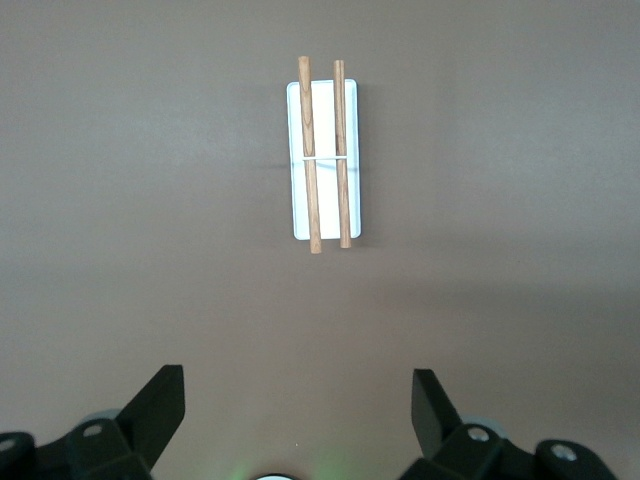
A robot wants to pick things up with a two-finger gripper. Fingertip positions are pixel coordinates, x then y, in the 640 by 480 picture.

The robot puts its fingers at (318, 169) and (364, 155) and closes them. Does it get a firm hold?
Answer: No

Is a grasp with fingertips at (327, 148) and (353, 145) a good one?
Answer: Yes

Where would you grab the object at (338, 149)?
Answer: [[327, 159], [353, 157]]

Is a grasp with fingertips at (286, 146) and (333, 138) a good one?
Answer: Yes

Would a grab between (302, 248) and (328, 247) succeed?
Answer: No

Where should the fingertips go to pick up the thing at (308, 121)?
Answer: [[297, 160], [324, 158]]

